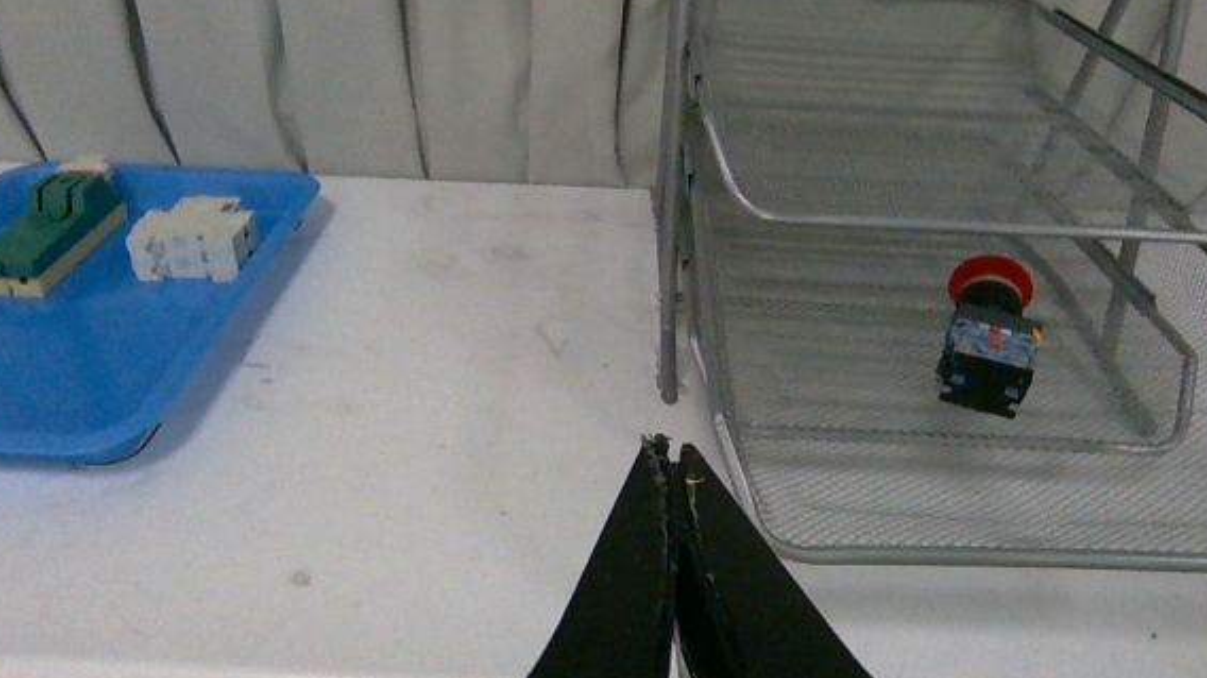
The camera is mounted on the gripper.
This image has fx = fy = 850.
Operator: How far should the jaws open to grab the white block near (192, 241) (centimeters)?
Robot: Close to 8.7 cm.
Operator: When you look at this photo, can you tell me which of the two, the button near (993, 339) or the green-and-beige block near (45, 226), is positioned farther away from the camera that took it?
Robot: The green-and-beige block sits farther back.
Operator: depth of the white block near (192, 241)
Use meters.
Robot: I'd estimate 0.582 m.
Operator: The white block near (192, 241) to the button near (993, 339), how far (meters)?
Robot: That's roughly 0.499 m.
